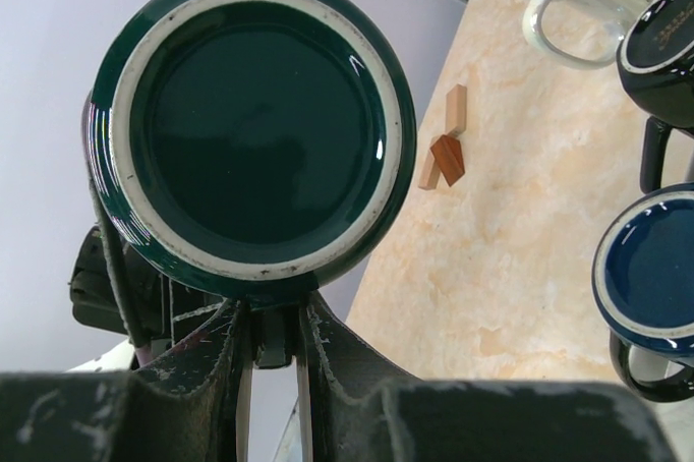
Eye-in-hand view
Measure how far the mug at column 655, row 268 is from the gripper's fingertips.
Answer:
186 mm
